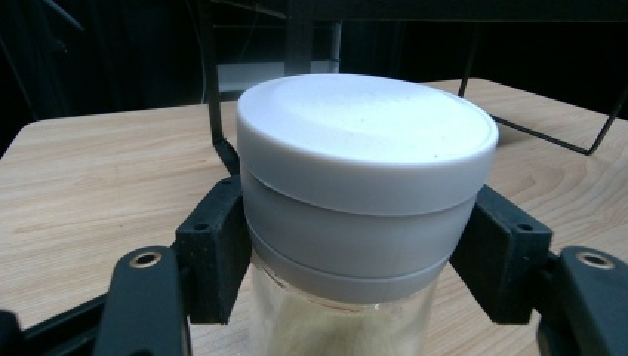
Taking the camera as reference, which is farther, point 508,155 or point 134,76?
point 134,76

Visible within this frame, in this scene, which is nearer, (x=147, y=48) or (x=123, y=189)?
(x=123, y=189)

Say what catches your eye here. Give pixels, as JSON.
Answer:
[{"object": "jar", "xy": [366, 171]}]

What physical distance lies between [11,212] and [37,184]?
0.034 metres

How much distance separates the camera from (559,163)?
306 millimetres

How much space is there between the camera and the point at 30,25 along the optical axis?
884 millimetres

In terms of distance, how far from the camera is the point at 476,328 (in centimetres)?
15.3

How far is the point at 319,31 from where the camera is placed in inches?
68.56

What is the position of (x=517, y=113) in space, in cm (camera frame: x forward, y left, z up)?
(42.7, -27.2, 8.7)

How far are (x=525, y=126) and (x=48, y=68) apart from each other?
48.19 inches

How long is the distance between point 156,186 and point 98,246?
2.66 inches

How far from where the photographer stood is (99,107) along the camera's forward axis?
1.627 metres

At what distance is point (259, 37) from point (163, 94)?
607 mm

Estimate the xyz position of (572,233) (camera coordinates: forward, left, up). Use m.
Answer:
(0.218, -0.177, -0.038)

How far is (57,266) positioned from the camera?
6.83 inches

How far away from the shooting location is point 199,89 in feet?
5.742

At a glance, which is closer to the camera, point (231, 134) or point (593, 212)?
point (593, 212)

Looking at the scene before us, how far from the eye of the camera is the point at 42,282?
164mm
